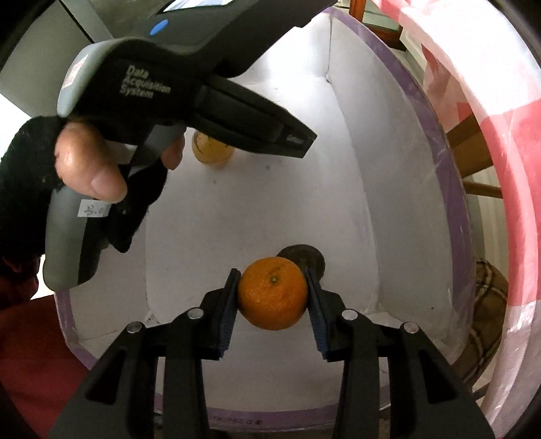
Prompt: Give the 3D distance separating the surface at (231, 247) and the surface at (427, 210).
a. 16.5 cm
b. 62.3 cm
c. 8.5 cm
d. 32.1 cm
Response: a

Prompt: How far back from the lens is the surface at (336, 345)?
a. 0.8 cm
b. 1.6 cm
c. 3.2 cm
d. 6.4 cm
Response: d

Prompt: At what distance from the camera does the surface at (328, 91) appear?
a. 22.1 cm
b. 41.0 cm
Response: a

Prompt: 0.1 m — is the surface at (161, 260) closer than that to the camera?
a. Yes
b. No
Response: b

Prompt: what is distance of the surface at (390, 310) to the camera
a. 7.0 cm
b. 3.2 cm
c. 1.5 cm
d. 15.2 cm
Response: d

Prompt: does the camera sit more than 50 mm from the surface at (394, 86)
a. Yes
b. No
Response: a

